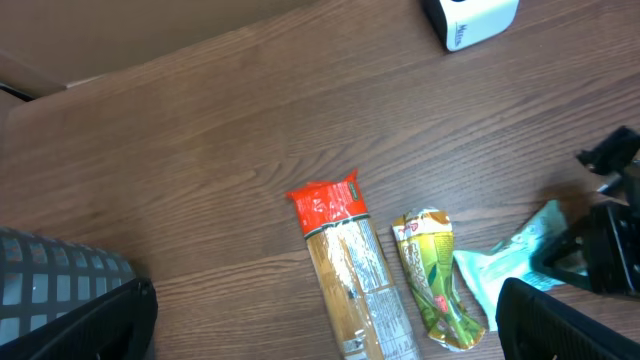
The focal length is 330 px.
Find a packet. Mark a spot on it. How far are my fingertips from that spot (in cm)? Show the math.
Where the fingertips would meet: at (318, 296), depth ≈ 9.5 cm
Packet: at (367, 314), depth ≈ 33.6 cm
Ahead = object depth - fingertip depth = 33.6 - 9.5 = 24.1 cm
Right of the fingertips ≈ 4.8 cm
Down from the fingertips ≈ 10.4 cm
Straight-line distance = sqrt(ahead^2 + right^2 + down^2) = sqrt(24.1^2 + 4.8^2 + 10.4^2) = 26.7 cm
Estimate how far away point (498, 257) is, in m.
0.337
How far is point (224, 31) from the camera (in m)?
0.572
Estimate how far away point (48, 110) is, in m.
0.591
